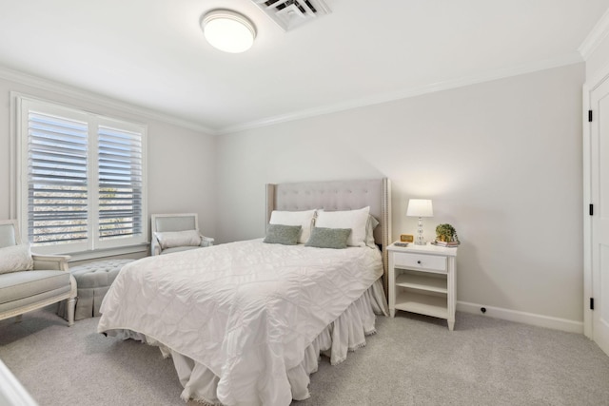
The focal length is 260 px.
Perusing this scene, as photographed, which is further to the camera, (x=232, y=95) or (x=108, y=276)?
(x=232, y=95)

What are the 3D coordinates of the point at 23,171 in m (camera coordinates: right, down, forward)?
(-2.96, -0.33, 2.77)

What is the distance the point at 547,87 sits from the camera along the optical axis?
8.00 ft

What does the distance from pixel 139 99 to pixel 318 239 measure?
291 centimetres

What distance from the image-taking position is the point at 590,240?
2195 millimetres

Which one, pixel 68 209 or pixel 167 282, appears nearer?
pixel 167 282

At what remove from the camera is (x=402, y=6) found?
5.88 feet

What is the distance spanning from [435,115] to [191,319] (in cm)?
304

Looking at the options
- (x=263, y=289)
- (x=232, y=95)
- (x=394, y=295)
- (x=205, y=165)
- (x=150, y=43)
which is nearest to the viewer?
(x=263, y=289)

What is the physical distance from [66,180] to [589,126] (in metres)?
5.19

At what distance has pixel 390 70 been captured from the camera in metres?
2.65

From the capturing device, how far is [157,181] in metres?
3.97

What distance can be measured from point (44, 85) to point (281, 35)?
276 centimetres

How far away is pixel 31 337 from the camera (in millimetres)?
2260

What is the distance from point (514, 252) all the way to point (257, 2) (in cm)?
309

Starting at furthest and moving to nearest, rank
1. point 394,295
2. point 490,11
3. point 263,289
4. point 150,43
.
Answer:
point 394,295
point 150,43
point 490,11
point 263,289

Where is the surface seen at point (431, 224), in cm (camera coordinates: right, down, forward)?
(143, 25, 296)

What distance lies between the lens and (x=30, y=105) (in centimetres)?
281

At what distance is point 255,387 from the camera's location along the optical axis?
1306 millimetres

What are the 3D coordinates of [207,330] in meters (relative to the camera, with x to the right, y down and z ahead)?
(-0.55, 0.73, 1.50)

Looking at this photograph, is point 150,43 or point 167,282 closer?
point 167,282

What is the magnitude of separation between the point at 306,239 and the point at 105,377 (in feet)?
6.81

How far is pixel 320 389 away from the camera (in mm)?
1618
